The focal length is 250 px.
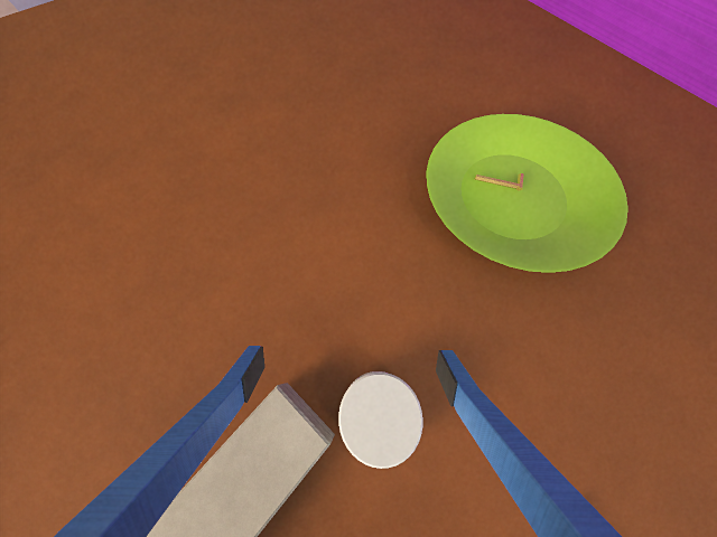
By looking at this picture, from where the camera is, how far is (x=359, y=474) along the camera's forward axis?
18.1 centimetres

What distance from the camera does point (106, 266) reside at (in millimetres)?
244

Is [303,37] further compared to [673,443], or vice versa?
[303,37]

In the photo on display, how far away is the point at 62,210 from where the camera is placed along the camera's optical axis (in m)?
0.269

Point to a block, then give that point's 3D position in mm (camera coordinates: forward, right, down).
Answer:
[250,471], at (160, -68, 129)

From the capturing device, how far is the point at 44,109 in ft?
1.070

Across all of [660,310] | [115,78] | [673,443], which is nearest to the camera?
[673,443]

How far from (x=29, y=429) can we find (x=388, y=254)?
1.044 feet

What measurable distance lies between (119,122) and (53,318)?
24.3cm

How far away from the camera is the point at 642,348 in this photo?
20.7 cm

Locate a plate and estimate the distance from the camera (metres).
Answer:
[549, 204], 0.253 metres

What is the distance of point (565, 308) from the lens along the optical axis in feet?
0.722

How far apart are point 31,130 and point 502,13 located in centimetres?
65.6

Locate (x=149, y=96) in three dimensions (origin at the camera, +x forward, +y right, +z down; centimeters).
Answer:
(33.0, -27.2, -22.4)

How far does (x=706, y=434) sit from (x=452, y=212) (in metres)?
0.247

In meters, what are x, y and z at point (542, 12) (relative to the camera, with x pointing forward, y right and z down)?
(0.376, 0.274, -0.380)

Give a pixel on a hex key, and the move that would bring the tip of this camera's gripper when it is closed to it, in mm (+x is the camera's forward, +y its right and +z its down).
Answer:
(502, 182), offset (118, 151, -137)

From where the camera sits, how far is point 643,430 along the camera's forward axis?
0.187 meters

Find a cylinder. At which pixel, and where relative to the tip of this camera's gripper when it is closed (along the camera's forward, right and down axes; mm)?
(380, 420), offset (24, 18, 48)

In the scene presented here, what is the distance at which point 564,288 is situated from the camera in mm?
226

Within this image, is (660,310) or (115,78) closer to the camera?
(660,310)
